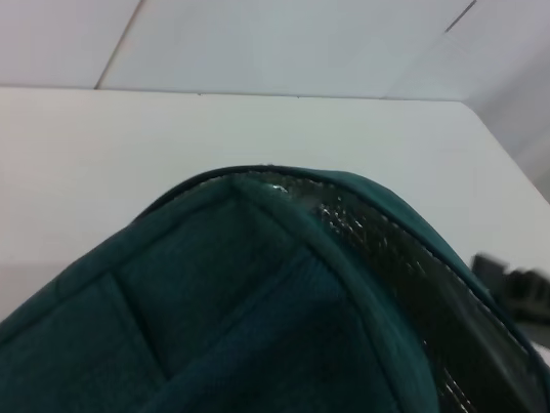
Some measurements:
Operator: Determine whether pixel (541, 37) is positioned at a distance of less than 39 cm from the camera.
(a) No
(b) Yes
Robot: (a)
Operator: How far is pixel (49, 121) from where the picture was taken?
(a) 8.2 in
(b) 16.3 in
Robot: (b)
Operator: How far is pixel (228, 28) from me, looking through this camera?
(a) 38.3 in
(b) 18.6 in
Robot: (b)
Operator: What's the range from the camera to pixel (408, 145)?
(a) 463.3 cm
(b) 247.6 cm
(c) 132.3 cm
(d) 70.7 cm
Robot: (d)
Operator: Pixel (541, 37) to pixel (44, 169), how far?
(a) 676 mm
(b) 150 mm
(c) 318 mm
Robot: (a)
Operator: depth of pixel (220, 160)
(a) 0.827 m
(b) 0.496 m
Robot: (b)
